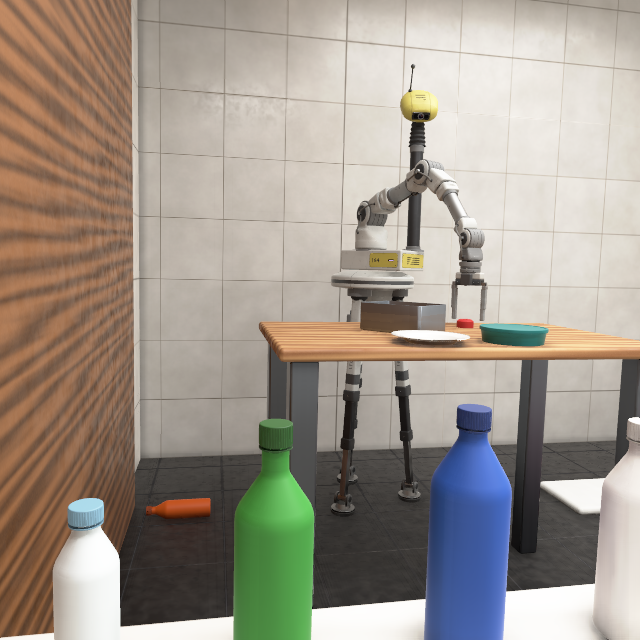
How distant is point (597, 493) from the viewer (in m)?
2.407

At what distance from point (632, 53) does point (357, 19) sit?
1559 millimetres

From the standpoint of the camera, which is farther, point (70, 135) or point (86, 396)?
point (86, 396)

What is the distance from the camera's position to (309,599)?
52.8 cm

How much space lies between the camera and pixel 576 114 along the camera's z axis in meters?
3.046

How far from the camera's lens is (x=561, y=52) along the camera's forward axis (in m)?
2.996

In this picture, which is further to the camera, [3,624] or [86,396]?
[86,396]

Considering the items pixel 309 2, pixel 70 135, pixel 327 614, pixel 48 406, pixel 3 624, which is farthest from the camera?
pixel 309 2

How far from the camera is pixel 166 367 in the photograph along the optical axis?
2.776m

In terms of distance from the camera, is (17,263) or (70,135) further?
(70,135)

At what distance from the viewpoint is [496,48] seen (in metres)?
2.928

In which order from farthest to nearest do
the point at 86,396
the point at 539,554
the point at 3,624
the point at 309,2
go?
the point at 309,2
the point at 539,554
the point at 86,396
the point at 3,624

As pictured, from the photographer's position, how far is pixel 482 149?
2.967 m

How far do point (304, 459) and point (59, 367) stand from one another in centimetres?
55.4

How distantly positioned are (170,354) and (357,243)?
3.749 feet

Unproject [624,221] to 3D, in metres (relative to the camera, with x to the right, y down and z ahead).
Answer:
(1.724, -0.558, 3.163)

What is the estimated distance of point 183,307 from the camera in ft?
9.065

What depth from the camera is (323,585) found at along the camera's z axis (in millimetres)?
1723

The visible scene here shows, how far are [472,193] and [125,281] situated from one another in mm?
1893

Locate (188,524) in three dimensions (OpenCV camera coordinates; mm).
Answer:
(-495, 770, 2104)

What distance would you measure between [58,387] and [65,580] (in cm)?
71.6

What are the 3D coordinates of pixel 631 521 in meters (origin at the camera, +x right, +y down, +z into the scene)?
(0.324, 0.210, 0.582)

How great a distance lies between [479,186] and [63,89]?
2.311 m
